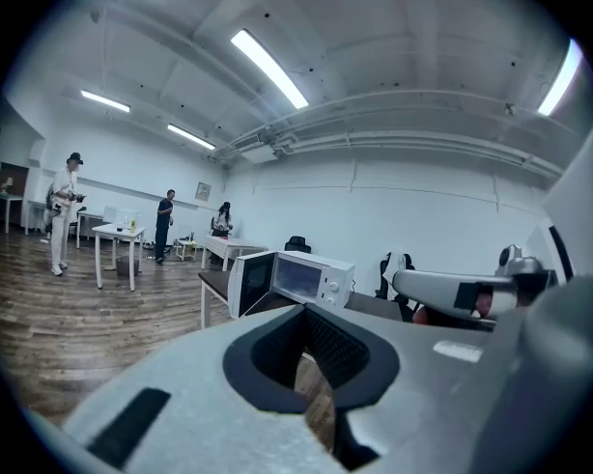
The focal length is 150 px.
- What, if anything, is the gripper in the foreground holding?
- The gripper does not appear to be holding anything.
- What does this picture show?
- A fisheye view from a gripper shows a white-walled room with a wooden floor, an open white microwave, tables, and people standing in the background.
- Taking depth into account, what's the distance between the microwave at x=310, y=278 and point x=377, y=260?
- approximately 163 centimetres
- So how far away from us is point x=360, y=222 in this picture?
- approximately 227 centimetres
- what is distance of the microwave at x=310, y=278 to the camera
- approximately 93 centimetres
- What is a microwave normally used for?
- It is normally used for heating or cooking food.
